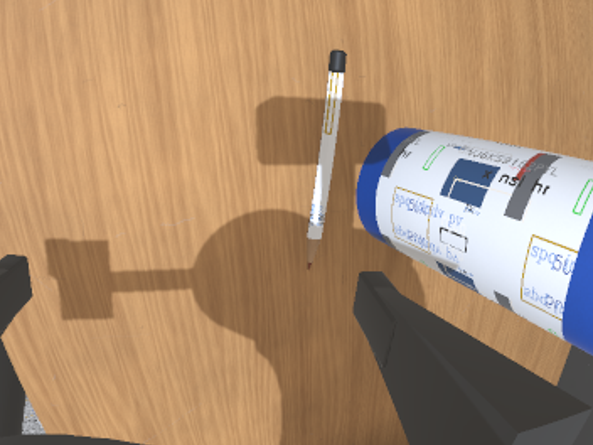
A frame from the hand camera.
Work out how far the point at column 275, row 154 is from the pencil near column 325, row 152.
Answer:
2cm.
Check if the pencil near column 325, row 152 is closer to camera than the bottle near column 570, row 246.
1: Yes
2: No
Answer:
2
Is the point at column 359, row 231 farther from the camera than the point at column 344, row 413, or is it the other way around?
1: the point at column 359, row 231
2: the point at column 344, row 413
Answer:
2
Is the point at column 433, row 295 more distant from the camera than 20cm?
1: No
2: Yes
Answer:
2
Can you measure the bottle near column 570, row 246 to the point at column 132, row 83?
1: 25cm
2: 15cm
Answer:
2
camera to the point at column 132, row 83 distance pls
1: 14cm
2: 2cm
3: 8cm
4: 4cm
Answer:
1
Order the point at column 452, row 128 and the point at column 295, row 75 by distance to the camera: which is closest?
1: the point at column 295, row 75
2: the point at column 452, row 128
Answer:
1
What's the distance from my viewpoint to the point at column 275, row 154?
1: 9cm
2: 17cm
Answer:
2
